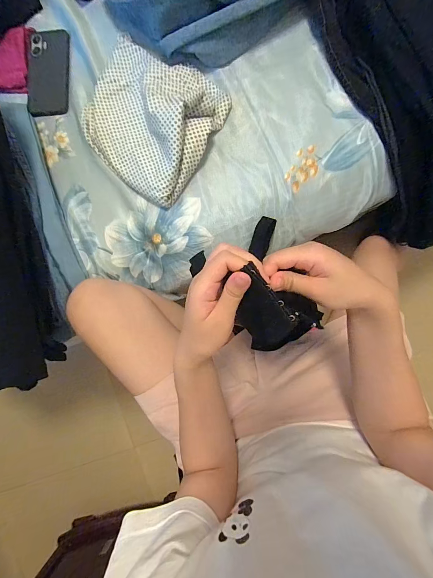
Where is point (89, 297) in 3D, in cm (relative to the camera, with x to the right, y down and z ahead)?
(-19.2, 1.3, 41.9)

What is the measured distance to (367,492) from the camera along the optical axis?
0.251 meters

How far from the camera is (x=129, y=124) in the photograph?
48.4 cm

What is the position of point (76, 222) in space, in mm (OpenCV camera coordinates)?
(-258, -123, 514)

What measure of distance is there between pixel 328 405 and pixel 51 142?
2.195 ft

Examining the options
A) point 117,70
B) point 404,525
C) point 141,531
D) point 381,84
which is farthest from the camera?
point 117,70

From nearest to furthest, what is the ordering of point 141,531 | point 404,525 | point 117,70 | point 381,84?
point 404,525, point 141,531, point 381,84, point 117,70

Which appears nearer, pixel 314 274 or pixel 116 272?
pixel 314 274

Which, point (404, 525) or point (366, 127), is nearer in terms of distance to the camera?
point (404, 525)

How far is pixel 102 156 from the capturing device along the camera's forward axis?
19.93 inches

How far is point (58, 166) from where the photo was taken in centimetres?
53.4

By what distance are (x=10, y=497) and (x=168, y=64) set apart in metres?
1.519

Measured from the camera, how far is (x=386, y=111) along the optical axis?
42.8 cm

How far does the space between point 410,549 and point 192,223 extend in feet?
1.504

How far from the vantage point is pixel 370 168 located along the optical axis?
0.467 meters

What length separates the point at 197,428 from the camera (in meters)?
0.334

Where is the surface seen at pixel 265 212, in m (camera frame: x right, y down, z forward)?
(0.085, -0.132, 0.484)

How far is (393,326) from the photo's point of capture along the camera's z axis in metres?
0.279

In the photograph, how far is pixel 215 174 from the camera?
487 mm

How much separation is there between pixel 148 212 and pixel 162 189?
0.179 feet

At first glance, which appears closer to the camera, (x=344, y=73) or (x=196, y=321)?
(x=196, y=321)

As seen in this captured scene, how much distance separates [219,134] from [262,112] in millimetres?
83

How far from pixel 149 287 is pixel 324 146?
0.394 meters
